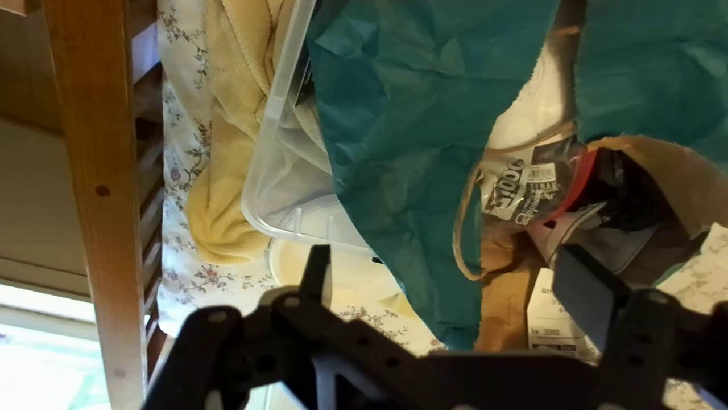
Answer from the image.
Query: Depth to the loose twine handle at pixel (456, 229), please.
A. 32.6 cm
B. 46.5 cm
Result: A
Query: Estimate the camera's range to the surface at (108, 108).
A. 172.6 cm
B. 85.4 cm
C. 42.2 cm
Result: C
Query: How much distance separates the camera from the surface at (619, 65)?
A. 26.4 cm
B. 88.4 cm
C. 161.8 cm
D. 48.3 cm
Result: A
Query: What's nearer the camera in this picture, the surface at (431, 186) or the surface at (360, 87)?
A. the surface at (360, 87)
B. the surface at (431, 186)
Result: A
